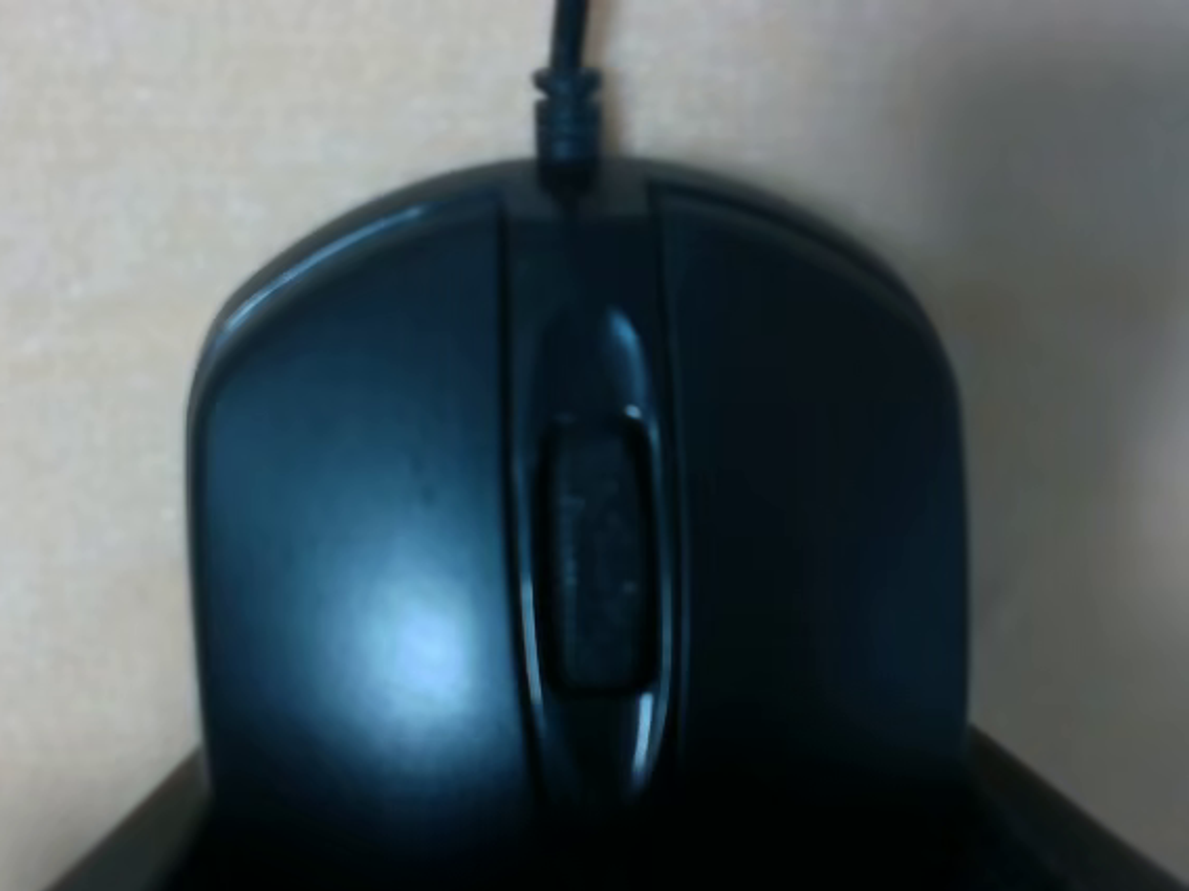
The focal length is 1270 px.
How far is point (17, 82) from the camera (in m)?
0.099
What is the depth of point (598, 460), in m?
0.087
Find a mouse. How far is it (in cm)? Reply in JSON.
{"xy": [575, 460], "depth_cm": 8.7}
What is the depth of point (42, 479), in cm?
11.4
